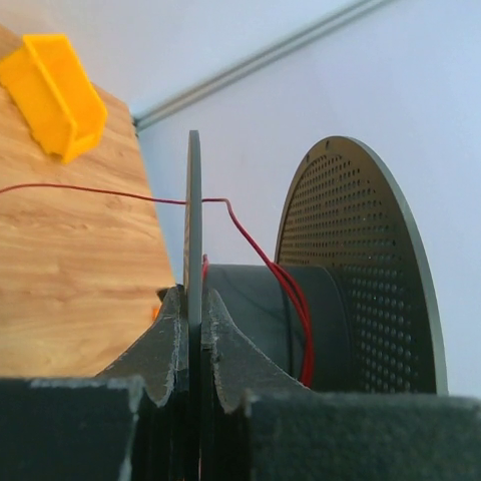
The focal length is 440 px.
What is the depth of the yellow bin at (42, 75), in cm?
64.7
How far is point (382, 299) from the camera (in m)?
0.14
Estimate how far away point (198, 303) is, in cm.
11.8
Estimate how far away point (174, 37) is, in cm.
84.6
